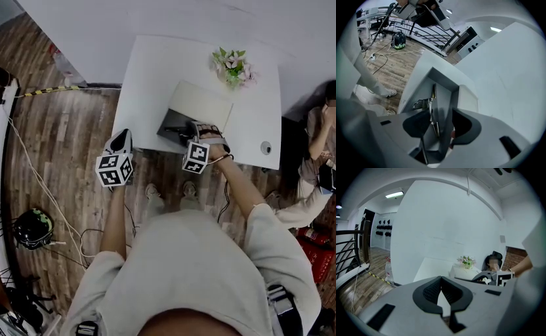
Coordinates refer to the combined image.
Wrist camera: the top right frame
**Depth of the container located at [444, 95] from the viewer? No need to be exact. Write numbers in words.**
one hundred ninety-three millimetres

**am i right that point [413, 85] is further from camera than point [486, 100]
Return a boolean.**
false

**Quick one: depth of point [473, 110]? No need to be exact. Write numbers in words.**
one hundred sixty-six millimetres

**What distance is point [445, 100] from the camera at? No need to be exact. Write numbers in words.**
one hundred eighty-six millimetres

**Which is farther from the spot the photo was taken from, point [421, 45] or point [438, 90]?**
point [421, 45]

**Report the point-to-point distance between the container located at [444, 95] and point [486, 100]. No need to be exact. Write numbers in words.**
four hundred seventy-six millimetres

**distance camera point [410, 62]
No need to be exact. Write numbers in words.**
nine hundred ninety-one millimetres

